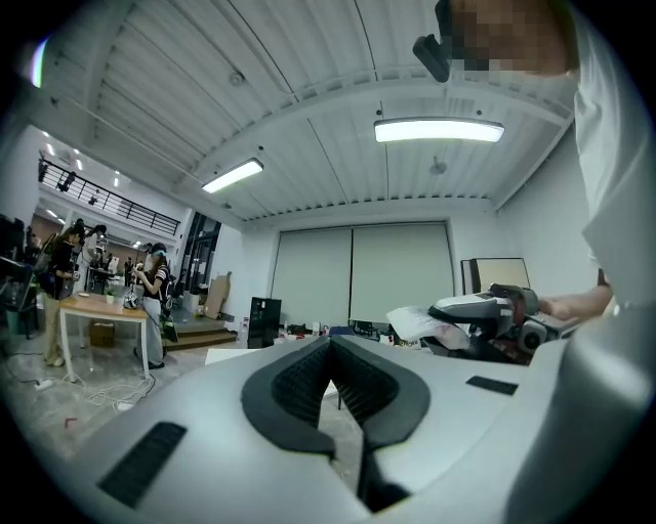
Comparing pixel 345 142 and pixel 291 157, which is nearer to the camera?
pixel 345 142

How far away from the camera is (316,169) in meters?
2.12

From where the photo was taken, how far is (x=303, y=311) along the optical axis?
10.383 ft

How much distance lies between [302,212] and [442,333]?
11.505 feet

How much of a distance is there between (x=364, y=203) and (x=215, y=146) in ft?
8.73

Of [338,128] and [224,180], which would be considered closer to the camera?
[338,128]

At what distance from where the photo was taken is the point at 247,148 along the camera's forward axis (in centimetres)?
168.8

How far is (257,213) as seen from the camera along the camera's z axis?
11.772 ft

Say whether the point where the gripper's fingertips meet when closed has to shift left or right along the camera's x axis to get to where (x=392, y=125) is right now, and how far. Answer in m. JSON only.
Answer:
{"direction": "right", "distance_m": 0.528}

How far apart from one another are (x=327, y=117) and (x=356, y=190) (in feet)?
4.62

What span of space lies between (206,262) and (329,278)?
5.04 metres

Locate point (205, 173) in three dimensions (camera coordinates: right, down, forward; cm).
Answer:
(-204.6, -147.0, 199.8)

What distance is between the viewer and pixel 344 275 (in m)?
3.06

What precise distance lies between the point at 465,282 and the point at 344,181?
2580 mm

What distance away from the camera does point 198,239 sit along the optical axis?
5676 mm

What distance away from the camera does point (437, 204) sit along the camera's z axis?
8.062 ft

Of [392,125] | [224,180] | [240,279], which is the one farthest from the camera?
[240,279]

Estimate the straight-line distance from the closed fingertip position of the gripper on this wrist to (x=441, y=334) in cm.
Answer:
11.6

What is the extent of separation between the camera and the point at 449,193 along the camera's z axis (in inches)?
88.32

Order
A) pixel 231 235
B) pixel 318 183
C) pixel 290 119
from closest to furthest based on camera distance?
pixel 290 119
pixel 318 183
pixel 231 235

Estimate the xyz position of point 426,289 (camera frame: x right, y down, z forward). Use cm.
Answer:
(176.6, 50.3, 249.0)

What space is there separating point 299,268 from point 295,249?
491mm

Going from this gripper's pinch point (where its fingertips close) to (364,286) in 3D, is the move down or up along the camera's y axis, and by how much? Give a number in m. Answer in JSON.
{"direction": "down", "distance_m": 0.423}

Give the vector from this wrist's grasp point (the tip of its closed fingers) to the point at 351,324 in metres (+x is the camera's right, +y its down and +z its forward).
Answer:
(0.435, 1.182, 2.747)

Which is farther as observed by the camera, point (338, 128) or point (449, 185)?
point (449, 185)

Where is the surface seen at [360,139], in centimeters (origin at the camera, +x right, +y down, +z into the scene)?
(38.2, -144.6, 155.3)

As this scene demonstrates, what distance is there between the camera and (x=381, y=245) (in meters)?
2.95
